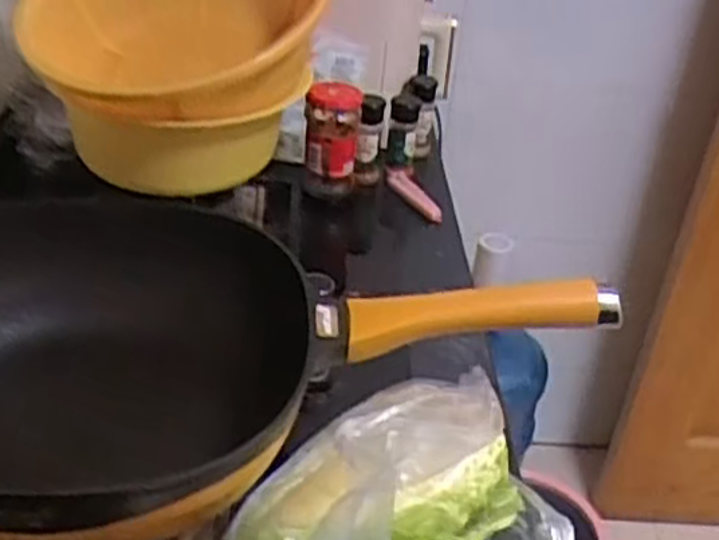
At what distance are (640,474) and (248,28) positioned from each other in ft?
3.652

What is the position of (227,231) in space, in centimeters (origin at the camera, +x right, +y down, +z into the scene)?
(-10.1, -2.9, 69.5)

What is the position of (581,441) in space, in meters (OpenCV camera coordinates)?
(0.460, 0.354, 1.890)

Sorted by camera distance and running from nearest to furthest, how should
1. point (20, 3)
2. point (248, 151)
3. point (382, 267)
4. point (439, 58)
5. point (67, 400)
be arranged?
point (67, 400) < point (248, 151) < point (20, 3) < point (382, 267) < point (439, 58)

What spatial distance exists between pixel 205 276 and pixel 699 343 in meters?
1.043

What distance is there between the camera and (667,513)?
1.746 meters

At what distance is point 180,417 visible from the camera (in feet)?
2.298

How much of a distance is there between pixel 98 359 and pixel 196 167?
0.294m

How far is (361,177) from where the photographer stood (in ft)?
3.686

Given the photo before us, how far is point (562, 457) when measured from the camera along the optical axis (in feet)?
6.344

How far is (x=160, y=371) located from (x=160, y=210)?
4.97 inches

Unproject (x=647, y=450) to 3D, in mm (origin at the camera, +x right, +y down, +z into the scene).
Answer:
(520, 326, 1650)

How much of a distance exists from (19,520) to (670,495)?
148.6 cm

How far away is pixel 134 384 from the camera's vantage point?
27.55 inches

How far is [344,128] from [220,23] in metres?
0.193

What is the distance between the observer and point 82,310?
0.710 m

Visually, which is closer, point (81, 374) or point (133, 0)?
point (81, 374)

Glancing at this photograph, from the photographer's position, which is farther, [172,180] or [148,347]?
[172,180]

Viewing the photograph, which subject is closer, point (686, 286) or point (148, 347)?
point (148, 347)

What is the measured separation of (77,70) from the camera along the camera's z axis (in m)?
1.069

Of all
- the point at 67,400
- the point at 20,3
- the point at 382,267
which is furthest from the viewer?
the point at 382,267

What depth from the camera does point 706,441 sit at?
1.638 meters

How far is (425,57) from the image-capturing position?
1403 millimetres
